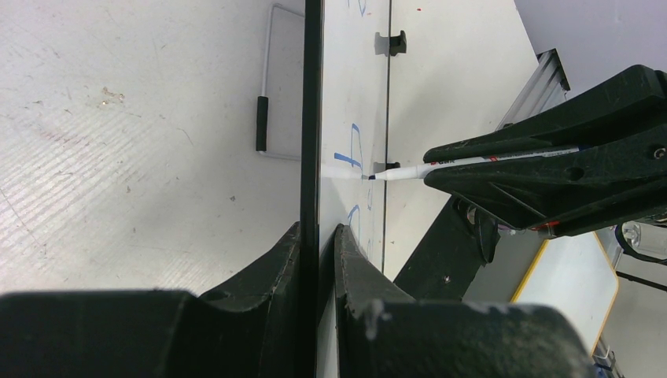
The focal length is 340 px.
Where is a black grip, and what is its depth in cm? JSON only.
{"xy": [263, 100], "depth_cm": 33.2}
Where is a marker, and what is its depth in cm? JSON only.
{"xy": [410, 172], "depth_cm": 23.1}
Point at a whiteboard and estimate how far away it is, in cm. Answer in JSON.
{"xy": [570, 279], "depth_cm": 68.2}
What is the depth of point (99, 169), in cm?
26.2
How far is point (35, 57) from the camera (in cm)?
23.9
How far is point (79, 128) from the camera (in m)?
0.254
